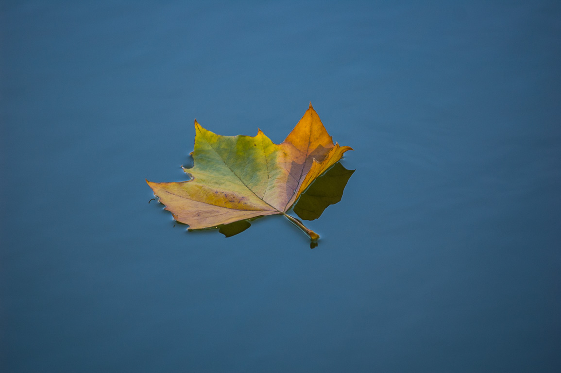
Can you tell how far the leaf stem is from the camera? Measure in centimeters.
50.2 cm

